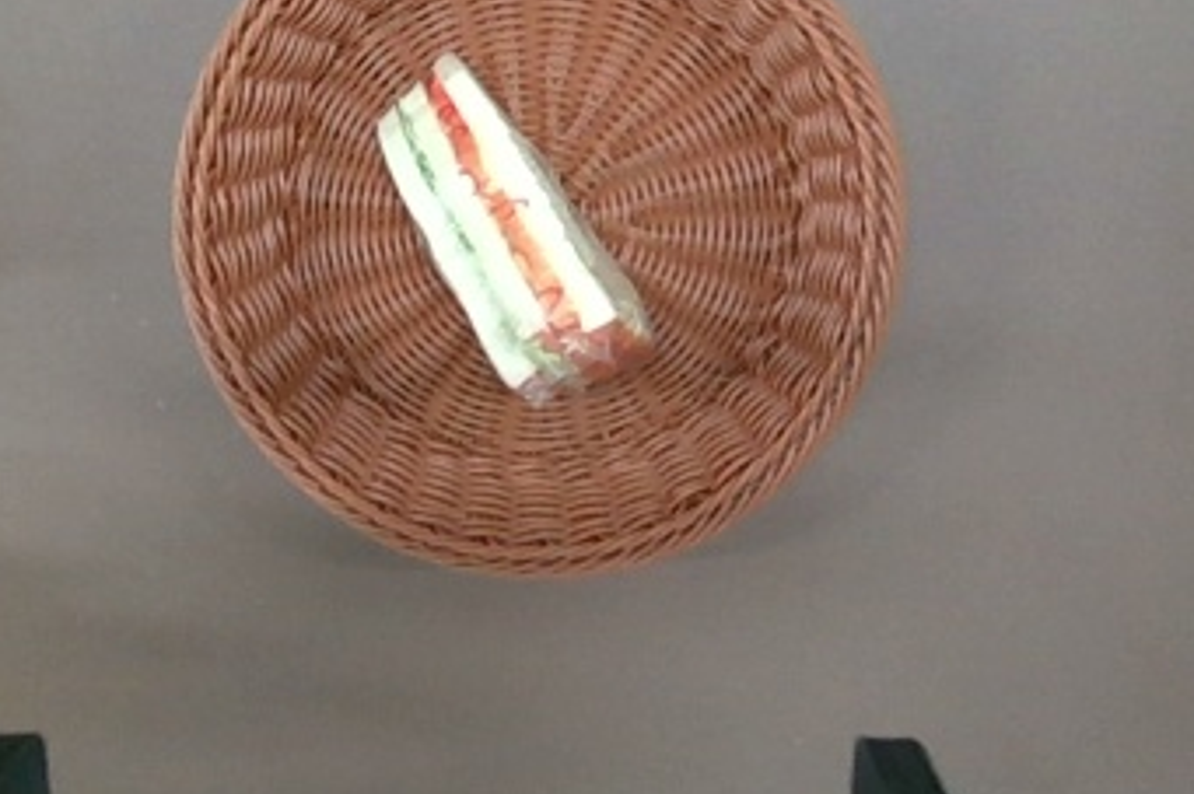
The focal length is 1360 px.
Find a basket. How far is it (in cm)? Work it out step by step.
Position in the image: (768, 26)
Opposite edges: (173, 213), (901, 213)
Apparent size = 901 - 173 = 728 px
Actual size ~ 29.2 cm
Depth = focal length * actual size / apparent size = 1360 * 29.2 / 728 = 54.5 cm
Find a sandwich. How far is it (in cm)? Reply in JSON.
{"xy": [502, 232], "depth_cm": 50.3}
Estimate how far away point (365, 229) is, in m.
0.59
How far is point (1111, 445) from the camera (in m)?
0.62
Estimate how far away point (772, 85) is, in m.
0.57
